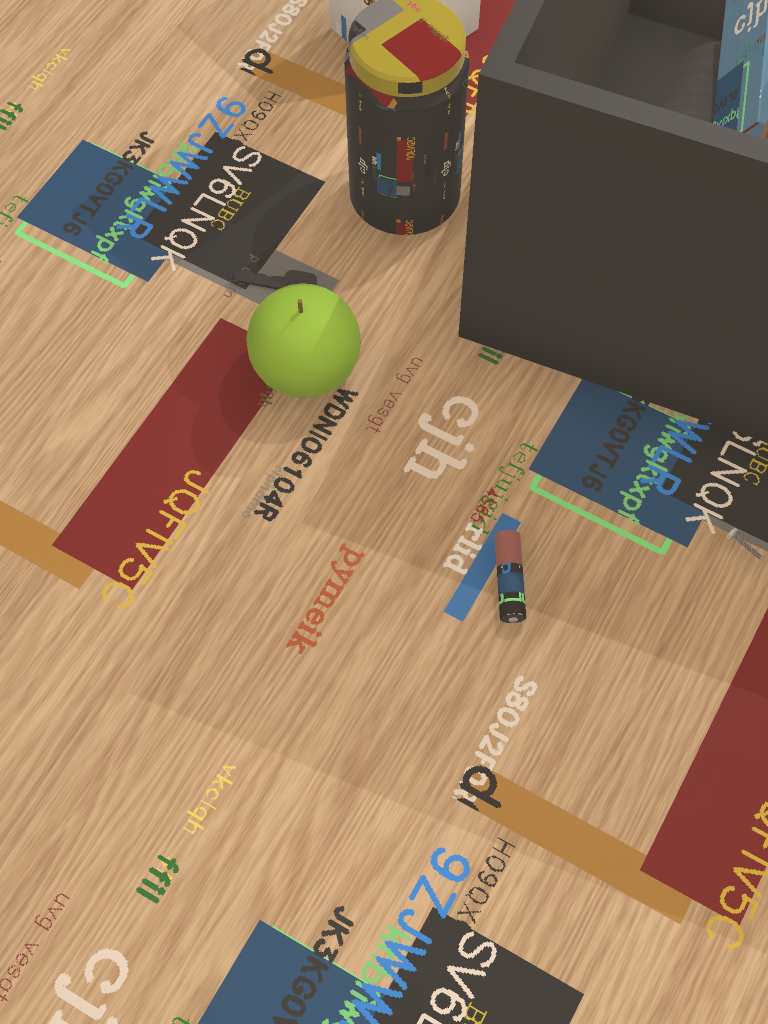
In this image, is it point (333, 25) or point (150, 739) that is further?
point (333, 25)

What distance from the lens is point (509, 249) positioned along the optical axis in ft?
2.478

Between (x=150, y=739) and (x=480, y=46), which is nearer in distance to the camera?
(x=150, y=739)

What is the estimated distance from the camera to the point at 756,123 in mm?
766

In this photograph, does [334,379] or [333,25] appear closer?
[334,379]

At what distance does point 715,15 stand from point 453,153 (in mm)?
240

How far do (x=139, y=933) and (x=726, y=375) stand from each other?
1.400ft

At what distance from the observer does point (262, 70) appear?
0.942 m

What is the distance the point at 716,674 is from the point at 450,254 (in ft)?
1.007

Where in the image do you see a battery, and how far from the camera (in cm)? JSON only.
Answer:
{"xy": [510, 576], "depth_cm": 76.4}

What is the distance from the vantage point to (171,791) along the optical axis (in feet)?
2.385

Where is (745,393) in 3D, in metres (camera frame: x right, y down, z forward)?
(0.201, -0.066, 0.782)

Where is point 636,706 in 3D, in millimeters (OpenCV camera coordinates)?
(134, 103, 746)

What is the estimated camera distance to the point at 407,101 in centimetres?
77.2

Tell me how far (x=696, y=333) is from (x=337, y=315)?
0.646ft

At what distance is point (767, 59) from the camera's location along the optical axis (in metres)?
0.774

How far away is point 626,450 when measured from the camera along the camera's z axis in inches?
32.03

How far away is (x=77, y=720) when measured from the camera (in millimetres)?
744
